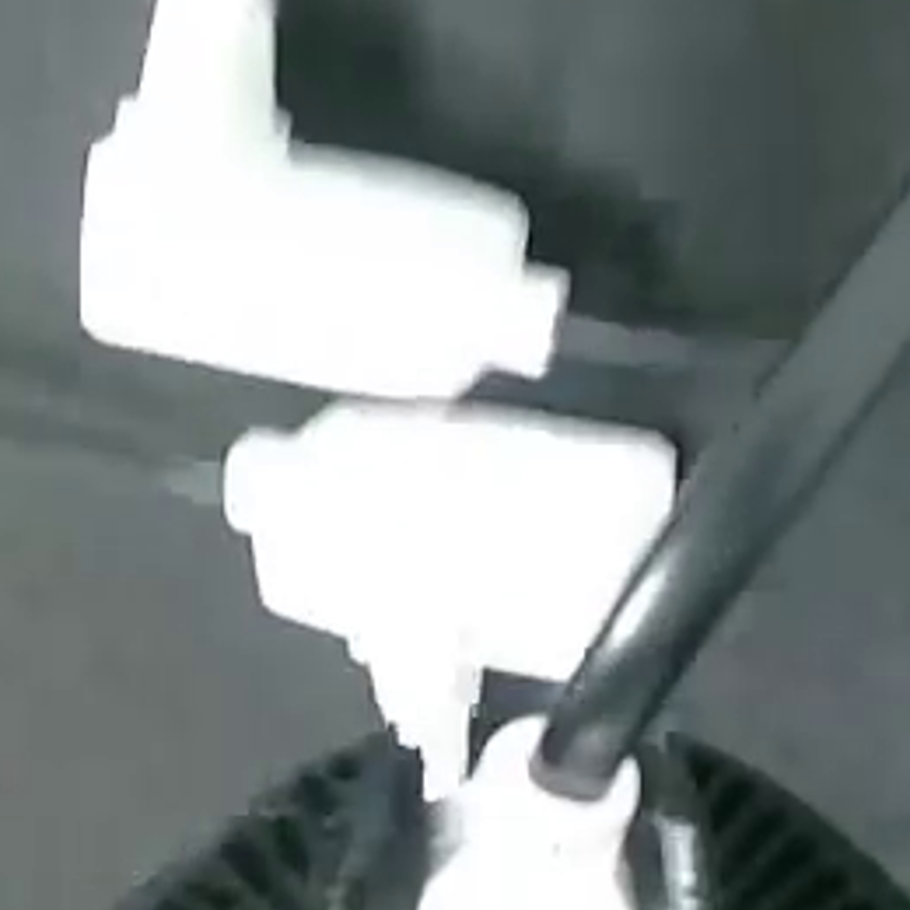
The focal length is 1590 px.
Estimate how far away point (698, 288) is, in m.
0.203
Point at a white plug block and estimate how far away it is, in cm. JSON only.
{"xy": [446, 505], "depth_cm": 19.6}
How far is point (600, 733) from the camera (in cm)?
12.0
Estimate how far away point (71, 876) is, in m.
0.273
